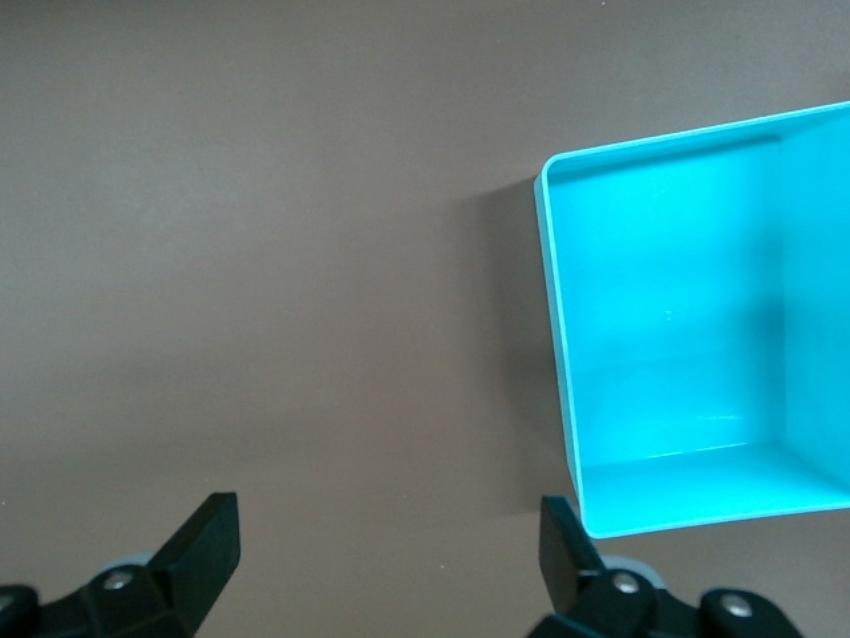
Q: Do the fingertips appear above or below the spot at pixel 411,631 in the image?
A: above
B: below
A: A
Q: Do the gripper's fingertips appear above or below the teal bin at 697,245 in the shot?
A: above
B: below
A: B
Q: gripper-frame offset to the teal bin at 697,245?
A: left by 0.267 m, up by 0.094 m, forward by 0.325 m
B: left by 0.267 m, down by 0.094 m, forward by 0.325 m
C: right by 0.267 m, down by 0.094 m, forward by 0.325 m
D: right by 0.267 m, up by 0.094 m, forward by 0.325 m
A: D
